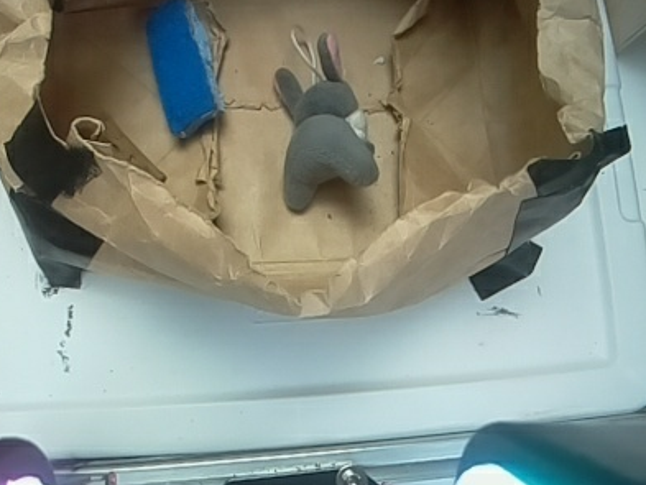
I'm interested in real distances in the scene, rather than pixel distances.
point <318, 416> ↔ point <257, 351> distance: 0.05 meters.
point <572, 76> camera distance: 0.21 meters.
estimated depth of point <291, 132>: 0.29 meters.
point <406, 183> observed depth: 0.31 meters.
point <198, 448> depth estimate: 0.27 meters.
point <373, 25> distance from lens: 0.33 meters.
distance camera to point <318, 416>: 0.29 meters.
